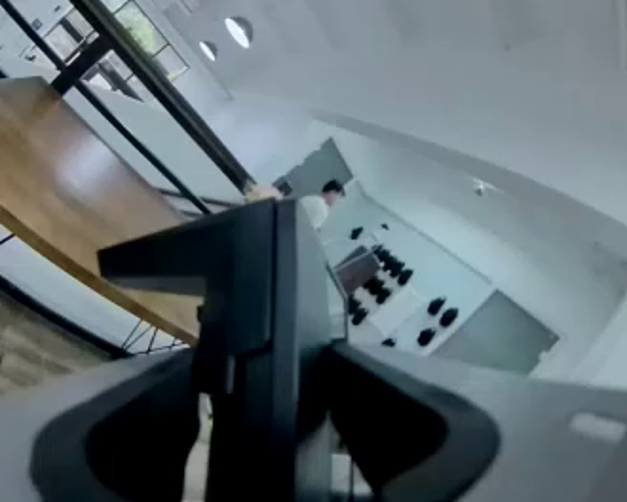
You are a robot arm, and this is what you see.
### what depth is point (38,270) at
Approximately 0.97 m.

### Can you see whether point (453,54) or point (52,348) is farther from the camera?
Point (453,54) is further away.

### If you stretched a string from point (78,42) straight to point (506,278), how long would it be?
Estimated: 9.60 m.

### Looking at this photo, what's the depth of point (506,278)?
I'd estimate 3.69 m.

